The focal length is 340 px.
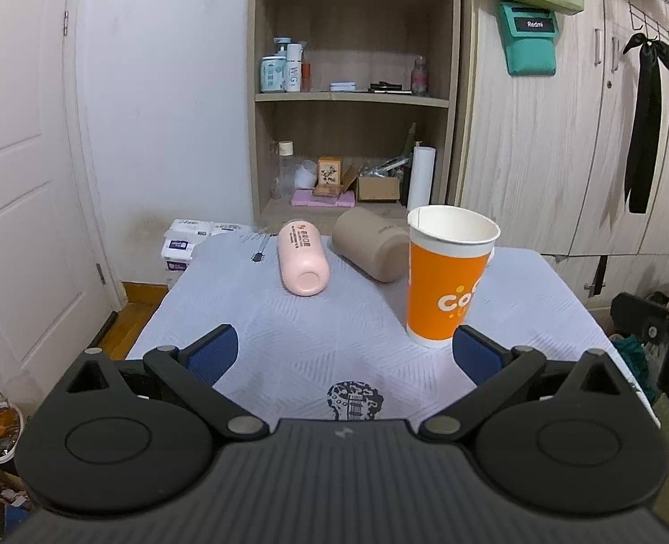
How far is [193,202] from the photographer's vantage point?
4.035 ft

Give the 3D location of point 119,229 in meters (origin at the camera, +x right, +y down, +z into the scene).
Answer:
(-0.974, -0.177, 1.290)

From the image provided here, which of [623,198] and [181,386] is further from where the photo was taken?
[623,198]

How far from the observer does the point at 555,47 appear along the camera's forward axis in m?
0.524

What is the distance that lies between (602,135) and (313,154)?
2.901 feet

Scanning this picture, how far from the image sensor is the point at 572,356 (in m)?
0.321

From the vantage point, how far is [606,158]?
2.134 feet

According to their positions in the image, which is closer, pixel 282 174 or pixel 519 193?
pixel 519 193

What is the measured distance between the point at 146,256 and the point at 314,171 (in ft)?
2.977

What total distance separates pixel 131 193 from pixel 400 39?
1.190 metres

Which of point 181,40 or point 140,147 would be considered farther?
point 140,147

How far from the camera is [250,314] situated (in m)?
0.394

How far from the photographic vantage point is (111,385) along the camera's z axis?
2.65 inches

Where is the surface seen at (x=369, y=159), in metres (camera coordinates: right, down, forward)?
(0.113, -0.364, 1.042)

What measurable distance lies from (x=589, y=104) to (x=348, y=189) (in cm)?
74.7

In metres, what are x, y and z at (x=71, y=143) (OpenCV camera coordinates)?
(-1.080, -0.498, 0.977)

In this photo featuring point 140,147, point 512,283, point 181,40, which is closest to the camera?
point 512,283

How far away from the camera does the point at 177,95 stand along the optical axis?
3.297 ft

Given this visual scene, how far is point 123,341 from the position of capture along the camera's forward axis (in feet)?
4.270

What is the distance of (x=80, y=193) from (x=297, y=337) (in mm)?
1336

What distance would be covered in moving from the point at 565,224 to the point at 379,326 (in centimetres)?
72.2

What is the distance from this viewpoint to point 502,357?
0.324 ft

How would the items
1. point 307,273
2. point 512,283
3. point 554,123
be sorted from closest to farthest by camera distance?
point 307,273, point 512,283, point 554,123
